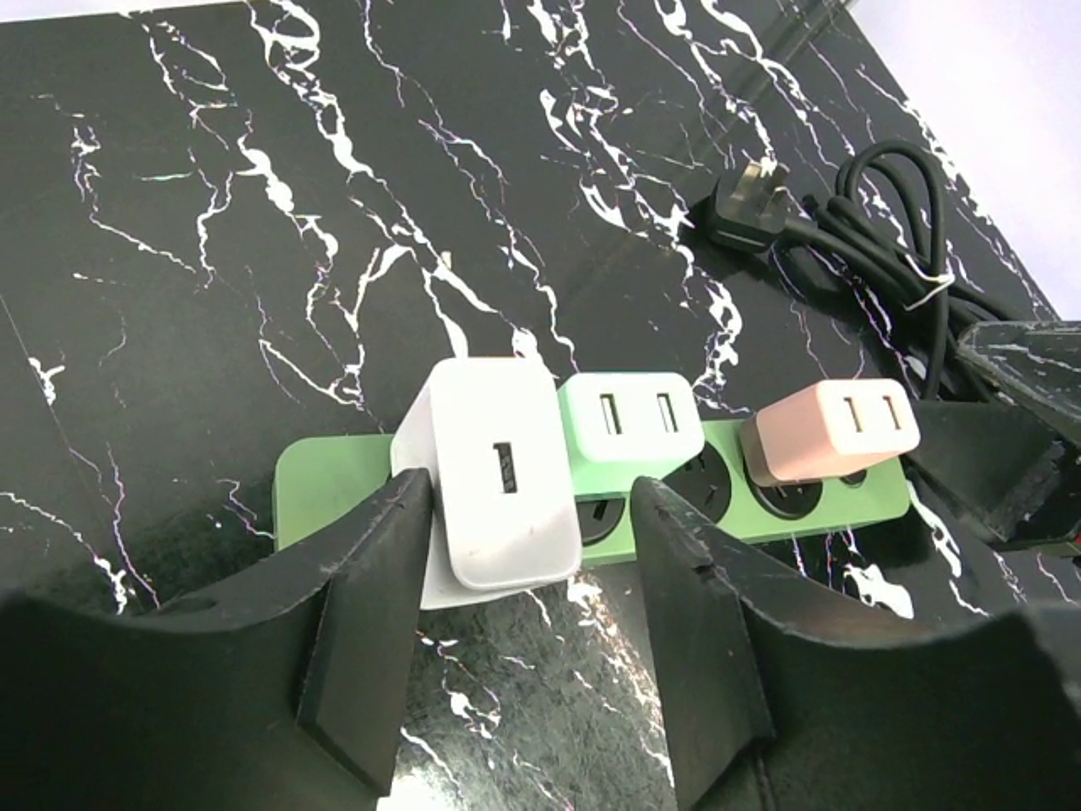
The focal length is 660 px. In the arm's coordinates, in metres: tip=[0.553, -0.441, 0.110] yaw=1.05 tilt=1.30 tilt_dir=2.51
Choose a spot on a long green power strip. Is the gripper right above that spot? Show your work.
Long green power strip: at (328, 473)
Going straight down, the gripper lands at: (534, 497)
Offset right in the picture: about -0.042 m
Offset up in the picture: about 0.017 m
Picture right, in the arm's axes = (cos(yaw), sin(yaw)) = (cos(1.05), sin(1.05)) = (0.498, 0.867)
Picture up, in the arm's axes = (-sin(yaw), cos(yaw)) = (-0.867, 0.498)
Move = offset right * picture right + offset up * picture up = -0.042 * (0.498, 0.867) + 0.017 * (-0.867, 0.498) = (-0.036, -0.028) m
Goal = tip + move = (0.553, -0.441) + (-0.036, -0.028) = (0.517, -0.469) m
Distance to move = sqrt((-0.036)^2 + (-0.028)^2) = 0.046 m
Lined up (within 0.02 m)? 0.046 >= 0.02, so no
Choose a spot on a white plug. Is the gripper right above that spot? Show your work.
White plug: at (482, 426)
Going straight down, the gripper lands at: (534, 497)
Offset right in the picture: about -0.016 m
Offset up in the picture: about 0.010 m
Picture right, in the arm's axes = (cos(yaw), sin(yaw)) = (cos(1.05), sin(1.05)) = (0.498, 0.867)
Picture up, in the arm's axes = (-sin(yaw), cos(yaw)) = (-0.867, 0.498)
Move = offset right * picture right + offset up * picture up = -0.016 * (0.498, 0.867) + 0.010 * (-0.867, 0.498) = (-0.017, -0.009) m
Goal = tip + move = (0.553, -0.441) + (-0.017, -0.009) = (0.536, -0.450) m
Distance to move = sqrt((-0.017)^2 + (-0.009)^2) = 0.019 m
Lined up (within 0.02 m)? 0.019 < 0.02, so yes
